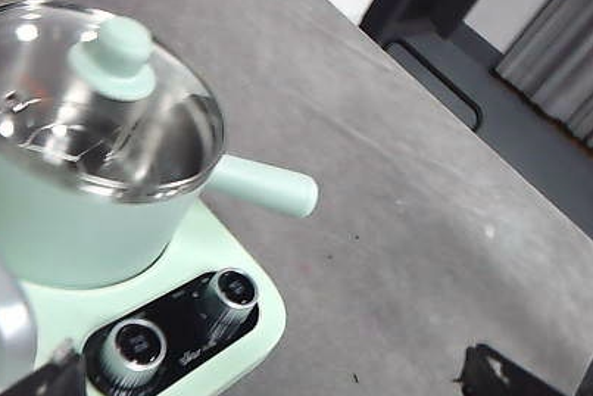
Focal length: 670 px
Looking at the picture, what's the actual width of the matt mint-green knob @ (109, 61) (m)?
Approximately 0.045 meters

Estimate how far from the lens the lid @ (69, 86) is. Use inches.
Approximately 14.7 inches

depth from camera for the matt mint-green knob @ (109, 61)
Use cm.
Approximately 36.4 centimeters

